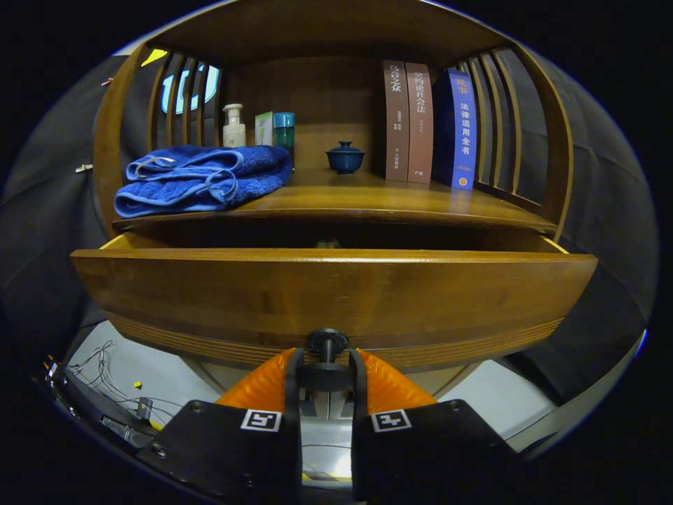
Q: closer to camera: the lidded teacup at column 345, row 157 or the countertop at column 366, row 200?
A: The countertop
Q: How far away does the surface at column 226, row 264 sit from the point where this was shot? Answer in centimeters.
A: 11.0 cm
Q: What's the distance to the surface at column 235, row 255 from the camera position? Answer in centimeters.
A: 11.1 cm
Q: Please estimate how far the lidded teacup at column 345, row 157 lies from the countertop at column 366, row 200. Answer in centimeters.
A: 19.8 cm
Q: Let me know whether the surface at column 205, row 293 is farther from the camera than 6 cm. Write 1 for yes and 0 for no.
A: 1
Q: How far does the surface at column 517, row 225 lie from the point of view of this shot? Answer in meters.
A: 0.177 m
